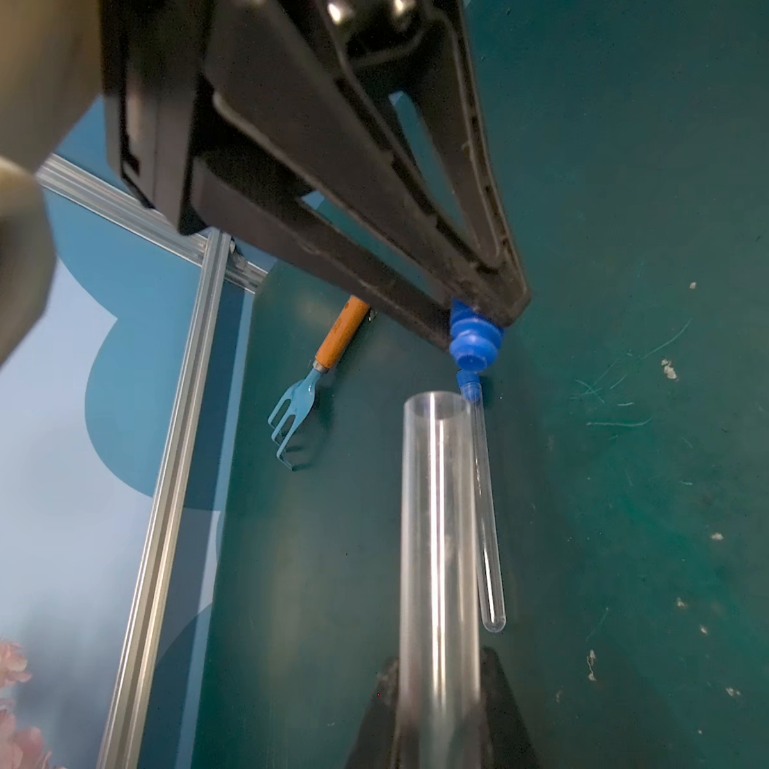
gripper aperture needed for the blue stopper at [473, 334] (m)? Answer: about 0.013 metres
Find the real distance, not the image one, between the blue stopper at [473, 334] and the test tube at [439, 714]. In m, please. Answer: about 0.074 metres
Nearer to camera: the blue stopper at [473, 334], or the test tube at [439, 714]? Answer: the test tube
